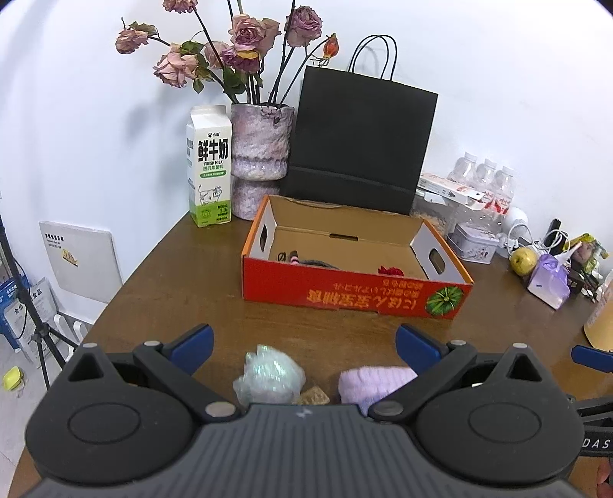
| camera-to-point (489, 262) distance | 575 mm |
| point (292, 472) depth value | 40 mm |
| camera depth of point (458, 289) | 361 mm |
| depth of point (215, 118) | 460 mm |
